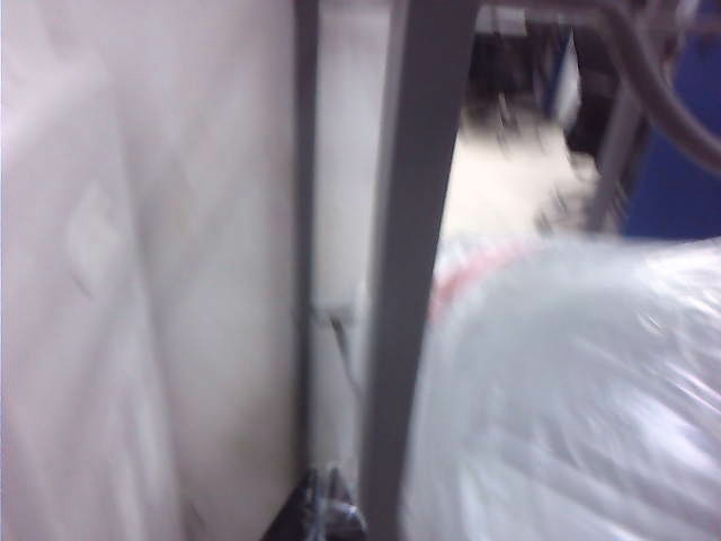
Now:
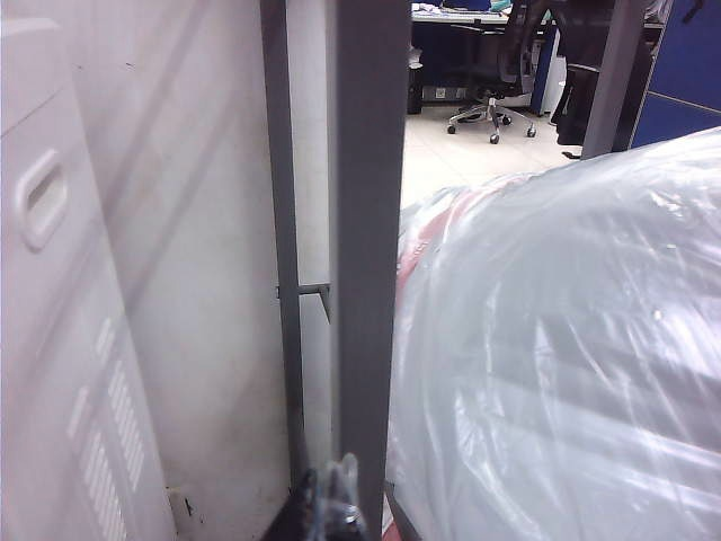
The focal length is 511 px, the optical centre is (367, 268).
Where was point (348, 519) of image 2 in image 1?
on the gripper
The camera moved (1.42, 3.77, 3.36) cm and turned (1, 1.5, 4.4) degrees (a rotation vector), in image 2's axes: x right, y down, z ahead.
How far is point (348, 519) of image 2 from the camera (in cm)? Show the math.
Same point in image 1: it moves with the camera, so can't triangulate
Depth by eye: about 8.3 cm
